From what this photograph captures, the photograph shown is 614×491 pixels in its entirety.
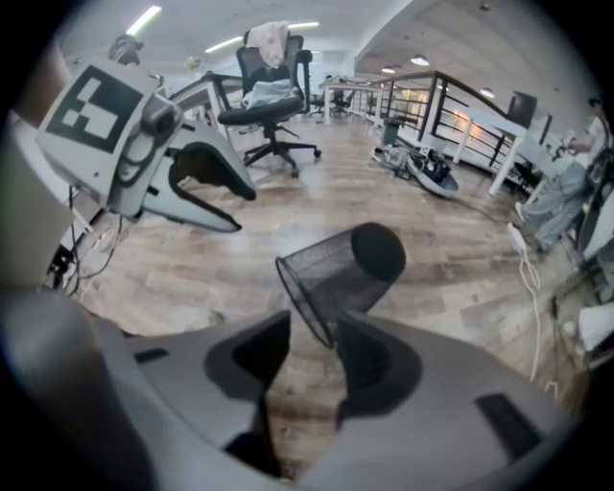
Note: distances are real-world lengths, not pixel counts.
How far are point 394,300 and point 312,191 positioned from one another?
66.7 centimetres

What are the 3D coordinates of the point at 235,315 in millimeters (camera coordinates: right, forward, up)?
(-240, 392, -234)

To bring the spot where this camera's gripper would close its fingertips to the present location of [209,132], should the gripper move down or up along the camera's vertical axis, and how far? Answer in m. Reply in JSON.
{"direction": "up", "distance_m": 0.167}

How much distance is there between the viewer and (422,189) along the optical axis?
0.788 metres

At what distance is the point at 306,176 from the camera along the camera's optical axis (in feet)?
2.974

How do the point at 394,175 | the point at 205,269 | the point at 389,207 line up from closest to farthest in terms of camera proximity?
the point at 205,269
the point at 389,207
the point at 394,175

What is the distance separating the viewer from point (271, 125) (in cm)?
80.0

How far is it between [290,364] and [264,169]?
1.206m

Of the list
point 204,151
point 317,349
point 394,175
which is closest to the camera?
point 204,151

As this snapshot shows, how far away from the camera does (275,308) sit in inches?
16.01

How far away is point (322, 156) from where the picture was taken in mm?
1140

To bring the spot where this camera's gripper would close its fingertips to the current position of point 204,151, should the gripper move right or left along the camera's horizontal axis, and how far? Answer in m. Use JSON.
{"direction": "left", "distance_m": 0.101}

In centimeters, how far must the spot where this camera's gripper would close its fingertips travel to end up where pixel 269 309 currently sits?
35.7

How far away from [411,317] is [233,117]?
3.959ft

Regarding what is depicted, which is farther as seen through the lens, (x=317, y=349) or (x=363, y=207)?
(x=363, y=207)

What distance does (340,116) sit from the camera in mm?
3345

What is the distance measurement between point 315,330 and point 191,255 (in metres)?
0.617

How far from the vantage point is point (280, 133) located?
1.993 metres

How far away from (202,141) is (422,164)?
1.112 meters

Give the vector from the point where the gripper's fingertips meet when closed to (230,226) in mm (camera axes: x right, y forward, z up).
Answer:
(-77, 30, 69)

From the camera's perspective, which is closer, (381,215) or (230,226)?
(230,226)

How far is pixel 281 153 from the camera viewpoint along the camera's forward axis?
3.039 feet

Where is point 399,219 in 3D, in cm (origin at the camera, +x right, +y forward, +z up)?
(42.0, 61.8, 11.0)

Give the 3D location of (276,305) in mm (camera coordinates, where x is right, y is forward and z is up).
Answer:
(-107, 413, -195)

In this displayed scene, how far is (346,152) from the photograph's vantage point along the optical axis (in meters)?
1.203

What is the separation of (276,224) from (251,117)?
2.062 feet

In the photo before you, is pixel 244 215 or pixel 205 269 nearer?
pixel 205 269
